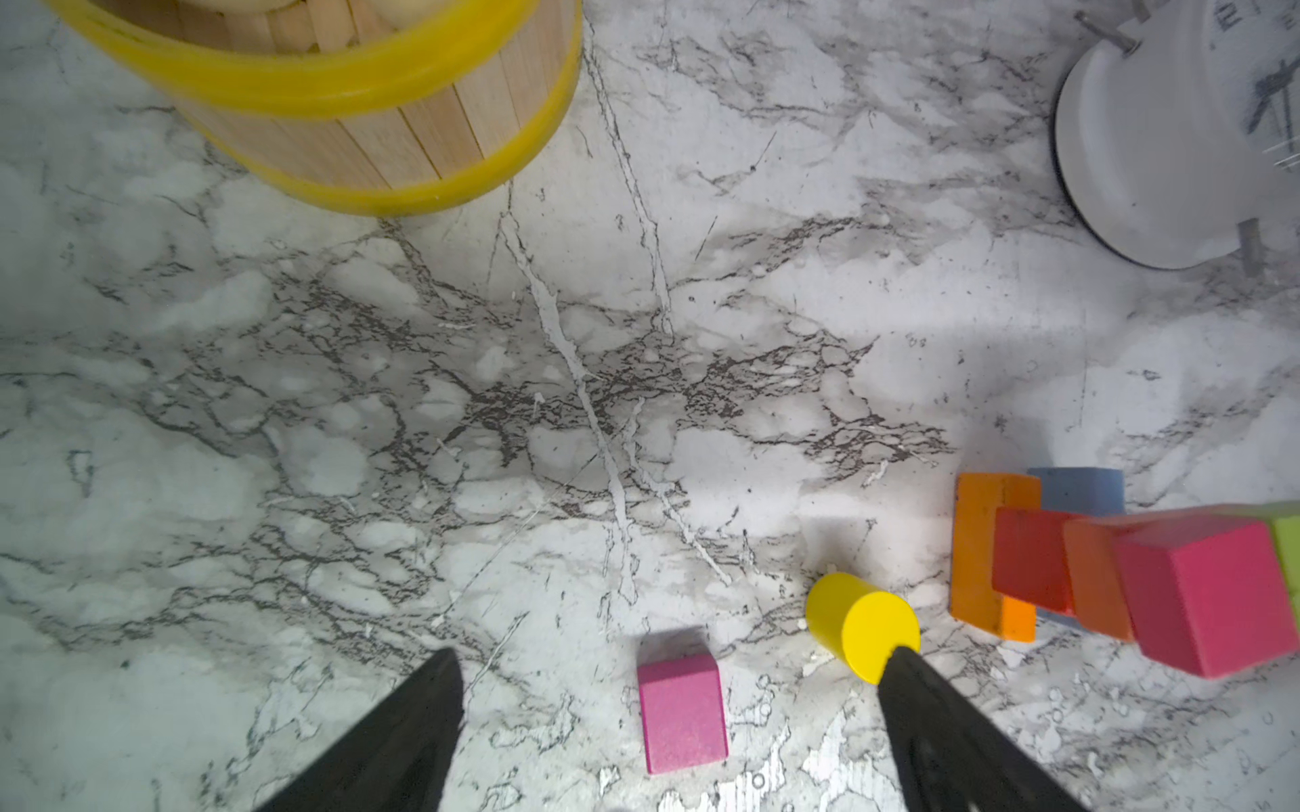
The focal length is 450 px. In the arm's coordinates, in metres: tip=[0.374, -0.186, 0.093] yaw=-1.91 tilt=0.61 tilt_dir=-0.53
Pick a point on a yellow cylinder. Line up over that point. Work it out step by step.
Yellow cylinder: pixel (862, 623)
Going straight down, the gripper lands at: (634, 583)
Offset right in the picture ≈ 0.077 m
Offset up in the picture ≈ -0.009 m
Picture right, in the arm's axes = (cos(yaw), sin(yaw)) = (cos(-1.91), sin(-1.91)) = (-0.333, -0.943)
Picture up, in the arm's axes = (-sin(yaw), cos(yaw)) = (0.943, -0.333)
Move = offset right × picture right + offset up × picture up = 0.077 × (-0.333, -0.943) + (-0.009) × (0.943, -0.333) = (-0.034, -0.070) m
Goal = tip + move = (0.374, -0.186) + (-0.034, -0.070) = (0.340, -0.256) m
Distance to move = √((-0.034)² + (-0.070)²) = 0.078 m
Lined up already (within 0.02 m)? 0.078 ≥ 0.02, so no
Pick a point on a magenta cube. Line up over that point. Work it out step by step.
Magenta cube: pixel (682, 702)
Going straight down, the gripper lands at: (634, 583)
Offset right in the picture ≈ 0.016 m
Offset up in the picture ≈ -0.037 m
Picture right, in the arm's axes = (cos(yaw), sin(yaw)) = (cos(-1.91), sin(-1.91)) = (-0.333, -0.943)
Picture up, in the arm's axes = (-sin(yaw), cos(yaw)) = (0.943, -0.333)
Move = offset right × picture right + offset up × picture up = 0.016 × (-0.333, -0.943) + (-0.037) × (0.943, -0.333) = (-0.040, -0.003) m
Goal = tip + move = (0.374, -0.186) + (-0.040, -0.003) = (0.334, -0.189) m
Distance to move = √((-0.040)² + (-0.003)²) = 0.040 m
Lined up already (within 0.02 m)? 0.040 ≥ 0.02, so no
